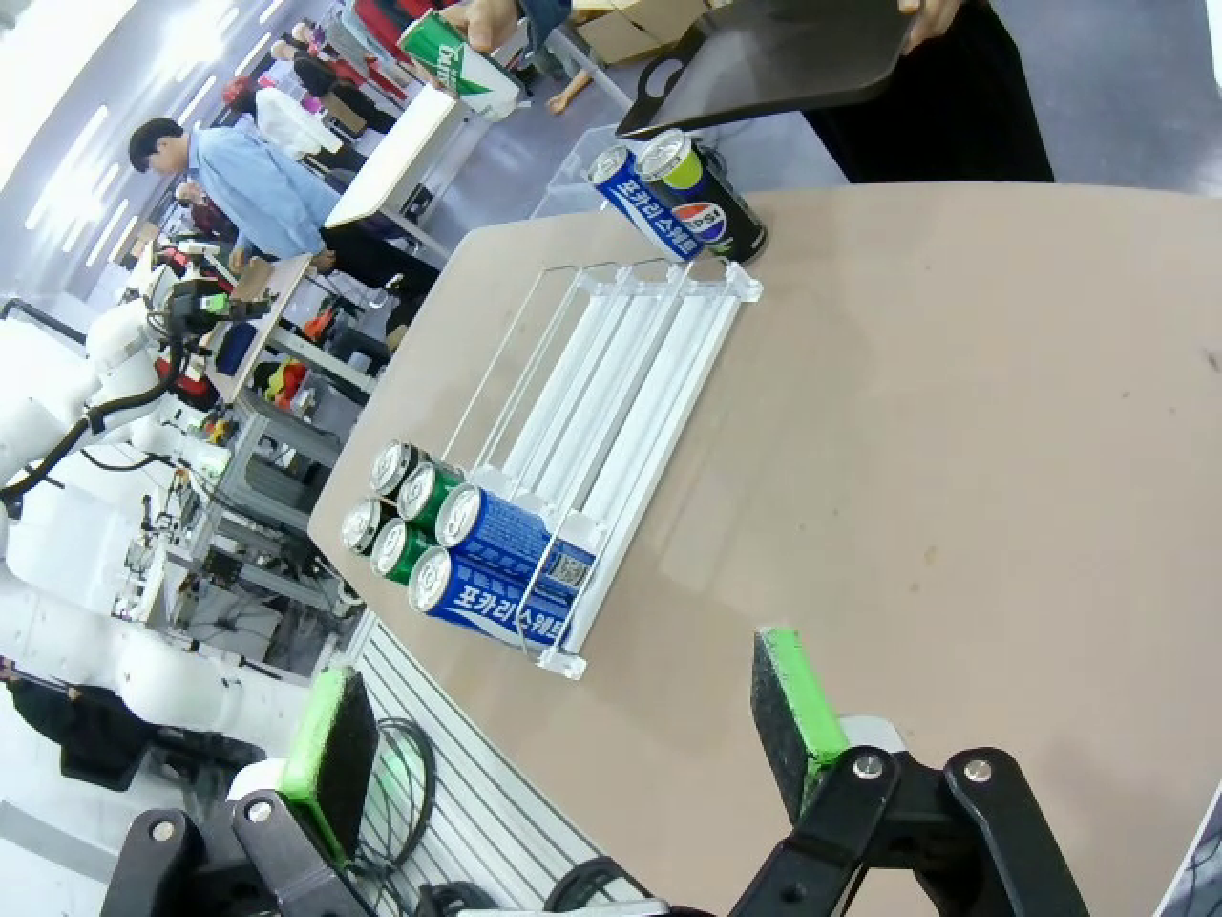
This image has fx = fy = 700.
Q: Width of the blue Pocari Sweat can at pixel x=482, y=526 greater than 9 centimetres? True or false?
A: False.
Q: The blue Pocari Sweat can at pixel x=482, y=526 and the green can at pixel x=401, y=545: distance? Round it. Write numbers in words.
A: Ten centimetres.
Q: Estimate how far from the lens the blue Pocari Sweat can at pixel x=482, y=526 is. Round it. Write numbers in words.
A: Fifty centimetres.
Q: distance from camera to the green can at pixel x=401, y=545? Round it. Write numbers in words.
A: Fifty-five centimetres.
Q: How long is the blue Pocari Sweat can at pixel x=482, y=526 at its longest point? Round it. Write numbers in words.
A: Thirteen centimetres.
